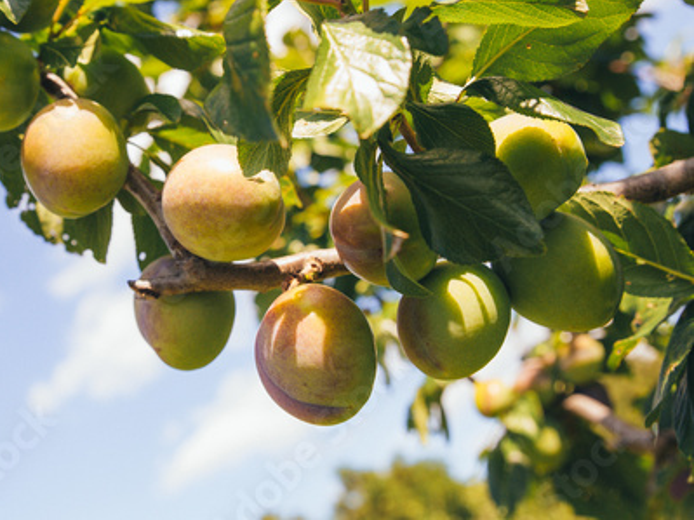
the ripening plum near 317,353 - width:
4.5 cm.
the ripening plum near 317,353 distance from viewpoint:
37.1 cm.
